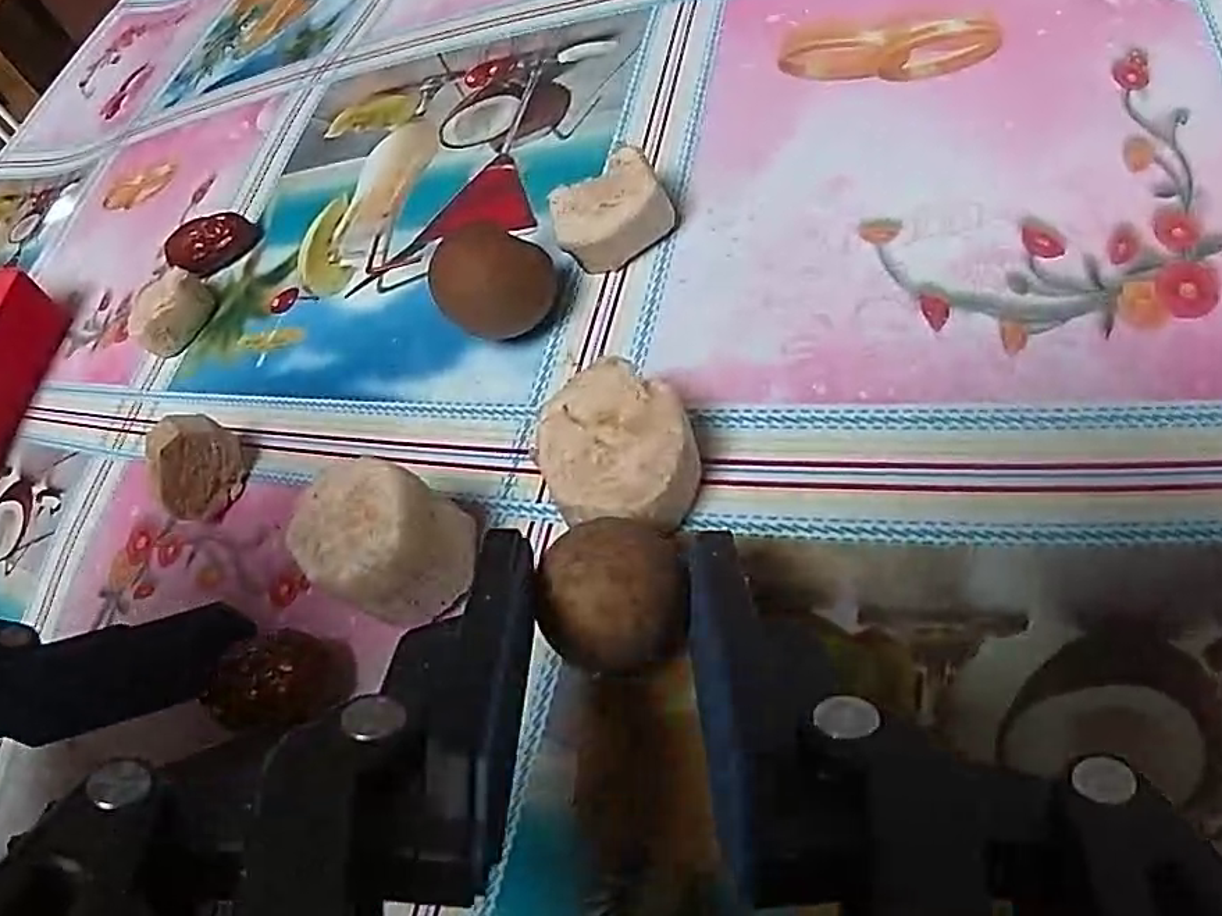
Across, is the round brown fruit located at (491, 280) bigger than 0.011 metres? Return a boolean.

true

what is distance of the round brown fruit located at (491, 280) to the camera
[meters]

approx. 0.164 metres

